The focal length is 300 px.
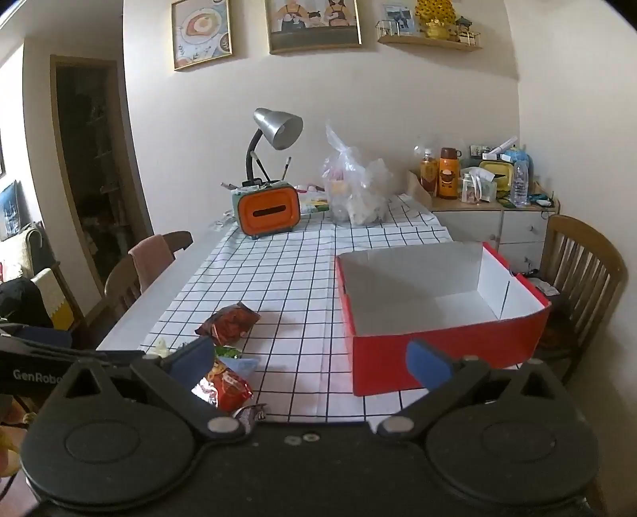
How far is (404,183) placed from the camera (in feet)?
3.93

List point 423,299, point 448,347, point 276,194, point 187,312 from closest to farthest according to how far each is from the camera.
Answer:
point 448,347 → point 423,299 → point 187,312 → point 276,194

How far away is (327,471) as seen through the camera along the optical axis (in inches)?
1.76

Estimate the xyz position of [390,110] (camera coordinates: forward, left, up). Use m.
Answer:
(1.076, -0.324, 0.667)

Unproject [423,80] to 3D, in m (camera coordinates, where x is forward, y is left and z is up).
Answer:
(0.997, -0.467, 0.805)

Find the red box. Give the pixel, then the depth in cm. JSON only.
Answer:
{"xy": [479, 343], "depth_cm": 31.4}

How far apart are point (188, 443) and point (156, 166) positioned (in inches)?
58.82

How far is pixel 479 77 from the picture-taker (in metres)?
0.95

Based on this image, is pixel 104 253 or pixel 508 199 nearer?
pixel 508 199

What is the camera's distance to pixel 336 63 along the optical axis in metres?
1.00

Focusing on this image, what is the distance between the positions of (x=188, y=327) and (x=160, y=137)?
3.563 feet

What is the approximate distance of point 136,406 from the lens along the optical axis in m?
0.06

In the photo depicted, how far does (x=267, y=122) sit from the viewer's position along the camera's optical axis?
0.90 metres

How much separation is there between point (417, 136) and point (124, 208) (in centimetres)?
302.4

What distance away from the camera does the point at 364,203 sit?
0.85 meters

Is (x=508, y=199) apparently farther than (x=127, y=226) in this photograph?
No

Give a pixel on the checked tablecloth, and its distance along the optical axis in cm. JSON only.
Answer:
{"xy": [287, 286], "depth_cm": 63.0}

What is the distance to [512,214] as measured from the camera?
90.1 centimetres

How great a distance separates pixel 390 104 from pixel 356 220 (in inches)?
23.63

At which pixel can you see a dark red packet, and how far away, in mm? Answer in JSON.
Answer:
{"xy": [229, 323], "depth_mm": 467}
